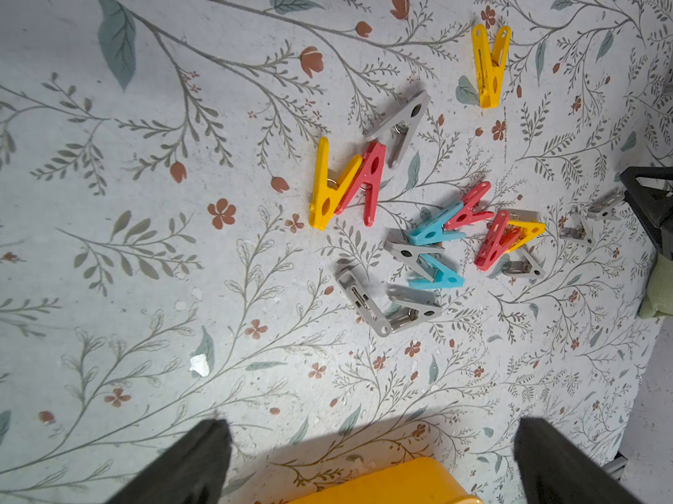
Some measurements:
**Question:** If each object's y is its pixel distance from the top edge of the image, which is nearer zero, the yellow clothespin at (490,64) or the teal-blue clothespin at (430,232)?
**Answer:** the yellow clothespin

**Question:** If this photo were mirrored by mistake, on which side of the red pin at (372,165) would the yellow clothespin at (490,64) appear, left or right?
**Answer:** left

